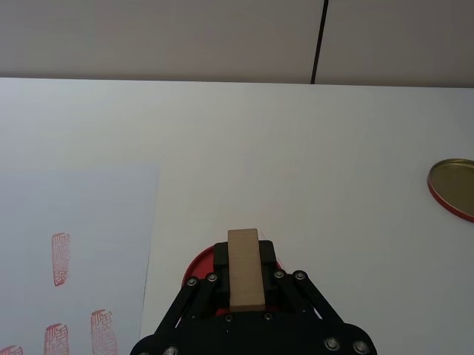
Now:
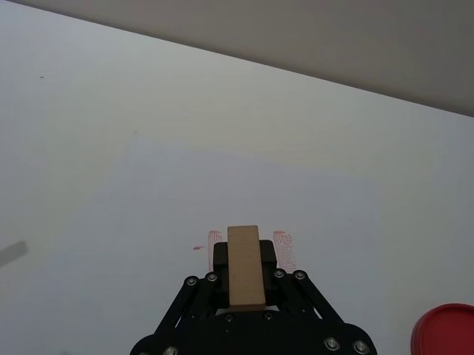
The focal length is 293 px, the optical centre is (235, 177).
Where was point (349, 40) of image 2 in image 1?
[139, 44]
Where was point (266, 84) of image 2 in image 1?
[61, 100]
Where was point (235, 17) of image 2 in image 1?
[32, 44]
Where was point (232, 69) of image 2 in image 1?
[29, 93]
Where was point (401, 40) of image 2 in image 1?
[177, 35]
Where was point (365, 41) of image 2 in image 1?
[151, 42]
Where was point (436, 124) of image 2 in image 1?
[212, 98]
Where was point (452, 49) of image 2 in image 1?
[218, 35]
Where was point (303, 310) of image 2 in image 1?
on the gripper
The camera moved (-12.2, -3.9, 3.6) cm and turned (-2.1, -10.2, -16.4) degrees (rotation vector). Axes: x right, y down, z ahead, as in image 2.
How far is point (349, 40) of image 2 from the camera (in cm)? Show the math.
Same point in image 1: (139, 44)
Lens distortion: small
Corrected for the turn = (139, 44) rotated by (2.1, 10.2, 16.4) degrees = (234, 21)
Disparity in x = 234 - 349 = -115 px
Pixels from centre = 234 - 235 = -1 px
Depth = (focal length * move right - pixels from centre * move ahead) / disparity = (293 * (-12.2) - (-1) * 3.6) / (-115) = (-3574.6 - (-3.6)) / (-115) = -3571 / (-115) = 31.1 cm
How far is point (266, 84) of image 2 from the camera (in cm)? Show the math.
Same point in image 1: (61, 100)
Lens distortion: small
Corrected for the turn = (61, 100) rotated by (2.1, 10.2, 16.4) degrees = (151, 59)
Disparity in x = 151 - 266 = -115 px
Pixels from centre = 151 - 235 = -84 px
Depth = (focal length * move right - pixels from centre * move ahead) / disparity = (293 * (-12.2) - (-84) * 3.6) / (-115) = (-3574.6 - (-302.4)) / (-115) = -3272.2 / (-115) = 28.5 cm
